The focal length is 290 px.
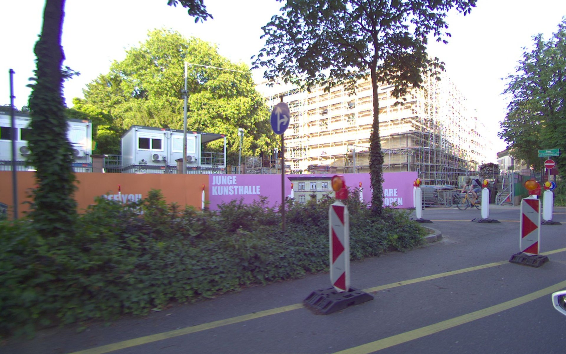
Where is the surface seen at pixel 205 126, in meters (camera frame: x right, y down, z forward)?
(-9.63, -6.12, 35.29)

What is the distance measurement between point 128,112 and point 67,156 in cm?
3497

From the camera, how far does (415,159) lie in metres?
42.6

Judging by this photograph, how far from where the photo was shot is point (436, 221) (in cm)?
1029

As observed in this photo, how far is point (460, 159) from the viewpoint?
6010 cm

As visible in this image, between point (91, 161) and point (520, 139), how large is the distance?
45132 millimetres

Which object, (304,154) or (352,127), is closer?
(352,127)

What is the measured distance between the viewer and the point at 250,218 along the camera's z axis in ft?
20.3

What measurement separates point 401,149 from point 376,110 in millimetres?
35781

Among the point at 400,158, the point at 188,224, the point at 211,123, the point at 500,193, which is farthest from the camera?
the point at 400,158

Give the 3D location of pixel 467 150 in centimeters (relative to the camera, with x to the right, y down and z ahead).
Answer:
(3888, -586, 6168)

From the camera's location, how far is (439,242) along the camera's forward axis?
23.0ft

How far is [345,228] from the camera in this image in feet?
20.8

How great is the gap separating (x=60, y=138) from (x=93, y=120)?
28.0 meters

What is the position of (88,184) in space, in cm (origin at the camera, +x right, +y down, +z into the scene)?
(-813, 23, 1200)

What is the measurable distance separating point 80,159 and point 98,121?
31.2ft

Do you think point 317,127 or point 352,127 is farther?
point 317,127

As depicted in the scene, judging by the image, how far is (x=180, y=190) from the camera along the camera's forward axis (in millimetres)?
13749

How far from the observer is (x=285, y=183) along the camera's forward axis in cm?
1574

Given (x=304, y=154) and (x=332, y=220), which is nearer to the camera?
(x=332, y=220)

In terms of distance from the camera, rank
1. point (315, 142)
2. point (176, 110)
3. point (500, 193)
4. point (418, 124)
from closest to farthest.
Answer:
1. point (500, 193)
2. point (176, 110)
3. point (418, 124)
4. point (315, 142)

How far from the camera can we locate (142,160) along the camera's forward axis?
841 inches

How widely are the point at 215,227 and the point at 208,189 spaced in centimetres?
865
